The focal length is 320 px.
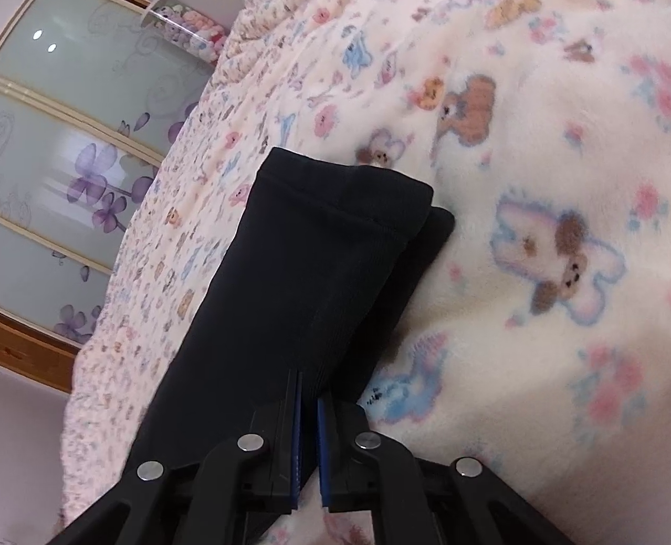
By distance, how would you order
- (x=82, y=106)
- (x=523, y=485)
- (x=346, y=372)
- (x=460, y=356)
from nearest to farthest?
(x=523, y=485)
(x=460, y=356)
(x=346, y=372)
(x=82, y=106)

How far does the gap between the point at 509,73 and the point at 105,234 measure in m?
2.37

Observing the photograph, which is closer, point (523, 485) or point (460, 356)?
point (523, 485)

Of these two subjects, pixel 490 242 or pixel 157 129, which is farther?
pixel 157 129

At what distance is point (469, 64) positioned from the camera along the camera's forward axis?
0.356 ft

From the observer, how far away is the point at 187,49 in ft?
4.75

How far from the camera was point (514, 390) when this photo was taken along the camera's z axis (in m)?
0.07

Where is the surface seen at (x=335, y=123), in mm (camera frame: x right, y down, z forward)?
(1, -97, 196)

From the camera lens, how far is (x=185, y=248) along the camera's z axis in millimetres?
370

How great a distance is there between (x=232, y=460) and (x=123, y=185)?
2.26 meters

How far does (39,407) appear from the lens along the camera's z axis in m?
2.03

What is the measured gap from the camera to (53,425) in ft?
6.58

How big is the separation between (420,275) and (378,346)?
28 millimetres

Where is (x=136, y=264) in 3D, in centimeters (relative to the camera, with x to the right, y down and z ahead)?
(-59.3, -3.3, 83.9)

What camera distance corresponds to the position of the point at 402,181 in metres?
0.11

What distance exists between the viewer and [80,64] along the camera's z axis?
125.5cm

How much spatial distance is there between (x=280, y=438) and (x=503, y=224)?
84mm

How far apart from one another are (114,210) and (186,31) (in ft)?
4.12

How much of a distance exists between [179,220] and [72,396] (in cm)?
110.2

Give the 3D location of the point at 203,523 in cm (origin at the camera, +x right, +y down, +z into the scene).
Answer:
(-2.4, 4.6, 4.3)

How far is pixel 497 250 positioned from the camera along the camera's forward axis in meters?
0.08

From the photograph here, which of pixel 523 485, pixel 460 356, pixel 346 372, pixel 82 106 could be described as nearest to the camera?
pixel 523 485

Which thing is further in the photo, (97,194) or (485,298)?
(97,194)
